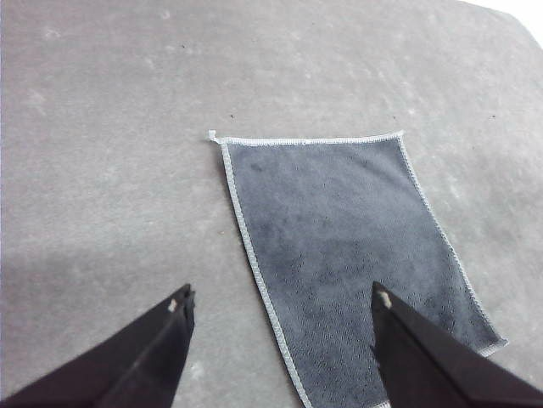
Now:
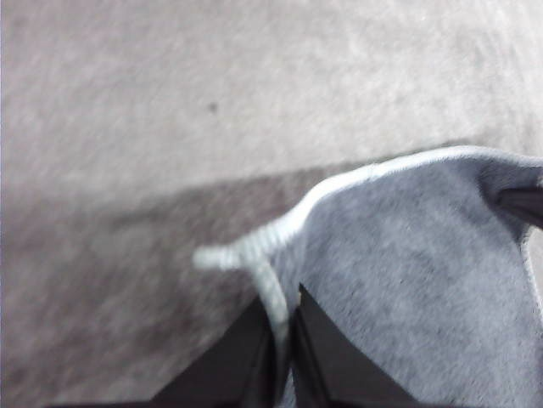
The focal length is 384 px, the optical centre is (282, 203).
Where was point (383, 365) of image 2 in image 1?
[309, 213]
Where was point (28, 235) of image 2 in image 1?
[176, 141]
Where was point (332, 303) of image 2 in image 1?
[281, 183]
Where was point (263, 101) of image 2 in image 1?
[251, 115]
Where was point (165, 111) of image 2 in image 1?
[214, 115]
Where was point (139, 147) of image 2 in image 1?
[206, 124]
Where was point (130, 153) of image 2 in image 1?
[203, 125]
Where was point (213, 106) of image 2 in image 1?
[231, 115]
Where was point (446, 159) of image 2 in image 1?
[353, 142]
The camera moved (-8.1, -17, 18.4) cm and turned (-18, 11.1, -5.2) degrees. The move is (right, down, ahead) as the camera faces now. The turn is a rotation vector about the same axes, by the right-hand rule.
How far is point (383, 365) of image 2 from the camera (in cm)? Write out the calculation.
Same point in image 1: (309, 213)
Lens distortion: small
Without the rotation = (309, 213) rotated by (18, -11.1, 5.2) degrees = (238, 88)
Shift in y = 88 - 365 = -277 px
Pixels from centre = 88 - 203 = -115 px
Depth = (focal length * move down - pixels from centre * move ahead) / shift = (384 * (-17) - (-115) * 18.4) / (-277) = (-6528 - (-2116)) / (-277) = -4412 / (-277) = 15.9 cm
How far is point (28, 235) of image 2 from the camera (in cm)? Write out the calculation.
Same point in image 1: (176, 141)
Lens distortion: small
Without the rotation = (176, 141) rotated by (18, -11.1, 5.2) degrees = (85, -22)
Shift in y = -22 - 235 = -257 px
Pixels from centre = -22 - 203 = -225 px
Depth = (focal length * move down - pixels from centre * move ahead) / shift = (384 * (-17) - (-225) * 18.4) / (-257) = (-6528 - (-4140)) / (-257) = -2388 / (-257) = 9.3 cm
